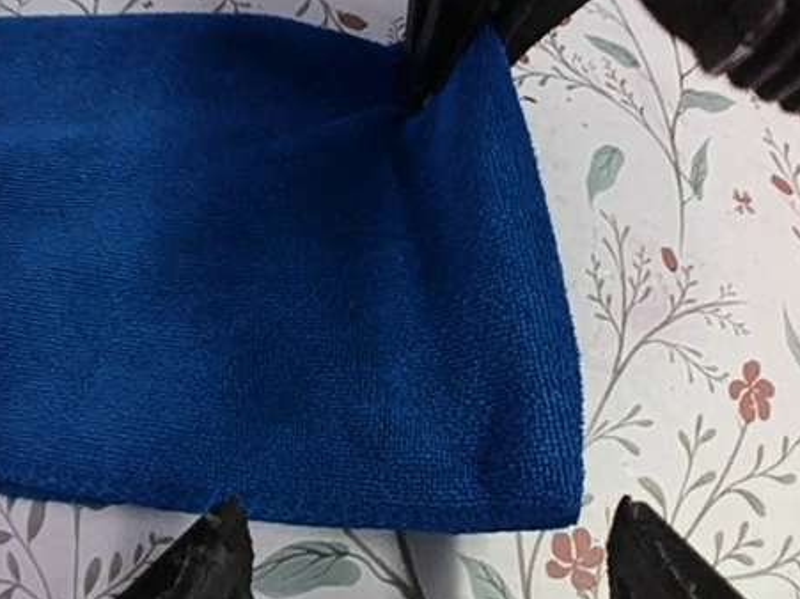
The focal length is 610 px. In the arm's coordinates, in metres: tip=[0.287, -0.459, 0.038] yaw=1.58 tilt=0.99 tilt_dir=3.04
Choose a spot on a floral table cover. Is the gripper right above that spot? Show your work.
Floral table cover: pixel (779, 404)
Where the gripper would land: (409, 537)
Error right in the image ≈ 0.112 m
Error up in the image ≈ 0.031 m
Image right, in the arm's axes = (cos(yaw), sin(yaw)) = (cos(1.58), sin(1.58)) = (-0.009, 1.000)
Image up, in the arm's axes = (-sin(yaw), cos(yaw)) = (-1.000, -0.009)
Move = error right * image right + error up * image up = 0.112 * (-0.009, 1.000) + 0.031 * (-1.000, -0.009) = (-0.032, 0.112) m
Goal = tip + move = (0.287, -0.459) + (-0.032, 0.112) = (0.255, -0.347) m
Length of the move = sqrt((-0.032)^2 + 0.112^2) = 0.116 m
Lined up (within 0.02 m)? 0.116 >= 0.02, so no
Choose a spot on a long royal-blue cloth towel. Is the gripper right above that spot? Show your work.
Long royal-blue cloth towel: pixel (183, 272)
Where the gripper would land: (409, 537)
Error right in the image ≈ -0.056 m
Error up in the image ≈ 0.059 m
Image right, in the arm's axes = (cos(yaw), sin(yaw)) = (cos(1.58), sin(1.58)) = (-0.009, 1.000)
Image up, in the arm's axes = (-sin(yaw), cos(yaw)) = (-1.000, -0.009)
Move = error right * image right + error up * image up = -0.056 * (-0.009, 1.000) + 0.059 * (-1.000, -0.009) = (-0.058, -0.057) m
Goal = tip + move = (0.287, -0.459) + (-0.058, -0.057) = (0.229, -0.516) m
Length of the move = sqrt((-0.058)^2 + (-0.057)^2) = 0.081 m
Lined up (within 0.02 m)? 0.081 >= 0.02, so no
